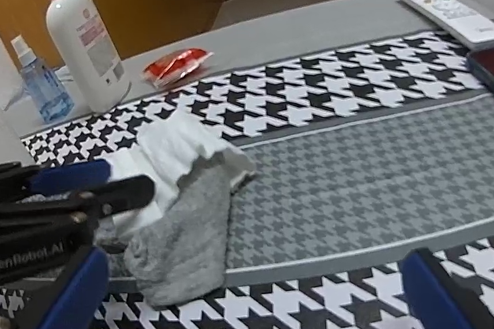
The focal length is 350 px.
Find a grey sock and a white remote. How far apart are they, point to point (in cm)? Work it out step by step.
Grey sock: pixel (174, 259), depth ~ 17.4 cm
White remote: pixel (460, 20), depth ~ 28.5 cm
Gap in the image plane ~ 30.2 cm
Depth gap = 28.5 - 17.4 = 11.1 cm
Distance = sqrt(gap in the image plane**2 + depth gap**2) = sqrt(30.2**2 + 11.1**2) = 32.2 cm
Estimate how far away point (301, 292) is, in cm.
15.6
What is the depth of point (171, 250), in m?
0.175
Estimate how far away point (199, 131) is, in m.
0.230
